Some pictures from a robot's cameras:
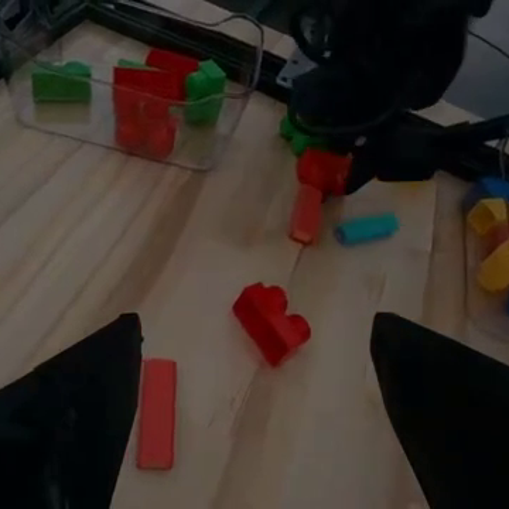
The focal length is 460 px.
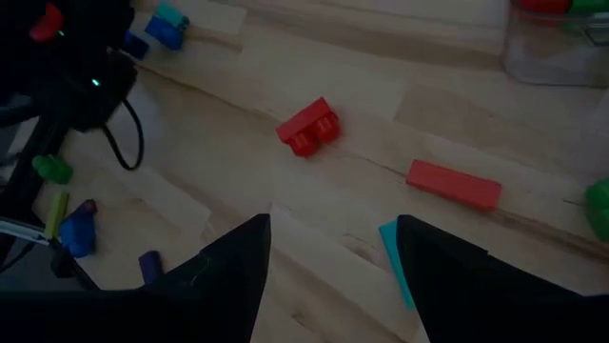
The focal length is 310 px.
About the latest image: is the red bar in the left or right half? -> right
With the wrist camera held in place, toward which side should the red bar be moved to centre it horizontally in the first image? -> right
